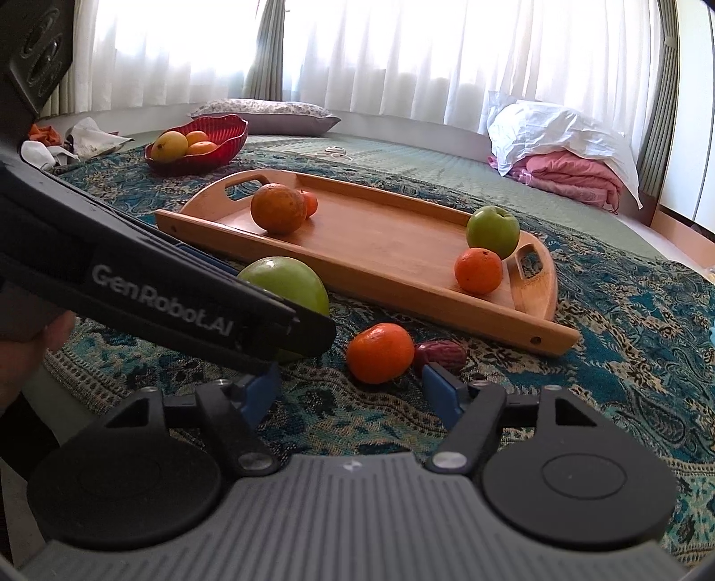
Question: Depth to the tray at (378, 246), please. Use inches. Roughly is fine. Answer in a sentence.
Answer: The z-distance from the camera to the tray at (378, 246) is 12 inches.

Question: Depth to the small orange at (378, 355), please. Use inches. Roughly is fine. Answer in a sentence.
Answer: The z-distance from the camera to the small orange at (378, 355) is 6 inches.

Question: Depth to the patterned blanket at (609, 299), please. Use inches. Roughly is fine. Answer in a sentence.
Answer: The z-distance from the camera to the patterned blanket at (609, 299) is 12 inches.

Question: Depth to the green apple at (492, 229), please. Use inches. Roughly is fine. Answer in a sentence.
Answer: The z-distance from the camera to the green apple at (492, 229) is 12 inches.

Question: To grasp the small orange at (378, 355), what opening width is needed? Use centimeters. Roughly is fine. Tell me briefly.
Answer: The small orange at (378, 355) is roughly 3 centimeters across.

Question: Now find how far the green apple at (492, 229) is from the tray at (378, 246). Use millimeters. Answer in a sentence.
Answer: The green apple at (492, 229) lies at a distance from the tray at (378, 246) of about 115 millimeters.

